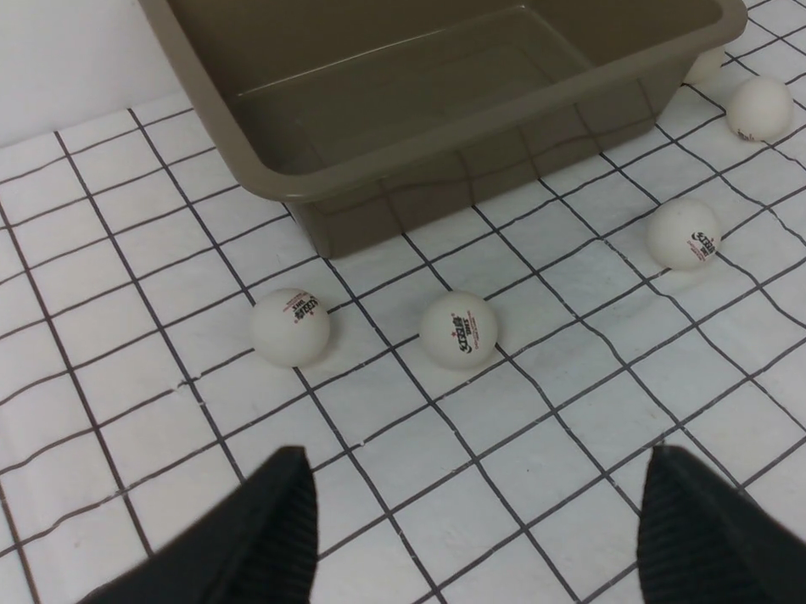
Input: check: width of the ball @ 291,321 < 0.08m? (yes/no)
Output: Yes
